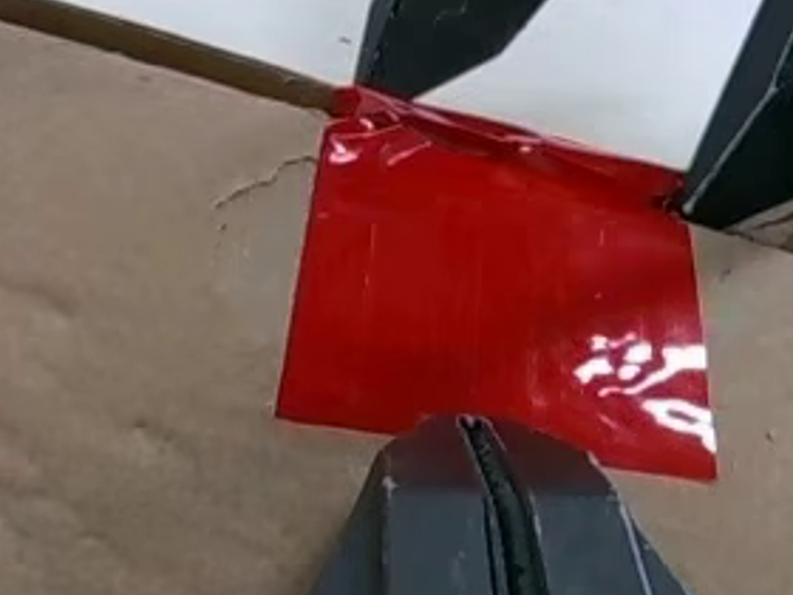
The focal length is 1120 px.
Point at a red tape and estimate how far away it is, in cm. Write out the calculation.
Pixel: (494, 270)
Edges: (305, 252), (697, 309)
Span in the image = √((697 − 305)² + (309 − 252)²) = 396 px
Physical span ≈ 4.5 cm
Distance = focal length × physical span / span in the image = 1120 × 4.5 / 396 = 12.7 cm
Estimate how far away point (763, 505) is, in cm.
11.3
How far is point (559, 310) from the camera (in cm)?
12.2
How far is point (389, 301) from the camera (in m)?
0.117
